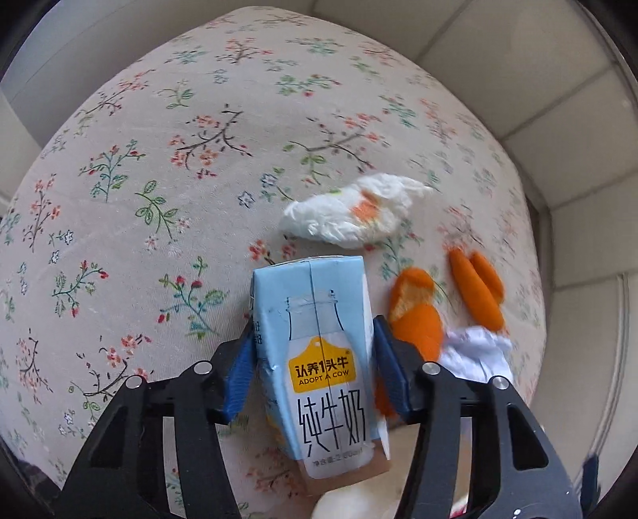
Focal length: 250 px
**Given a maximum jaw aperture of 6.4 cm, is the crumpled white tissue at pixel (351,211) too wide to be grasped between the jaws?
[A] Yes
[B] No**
[B]

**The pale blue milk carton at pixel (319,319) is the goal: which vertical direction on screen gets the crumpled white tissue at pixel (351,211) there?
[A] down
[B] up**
[A]

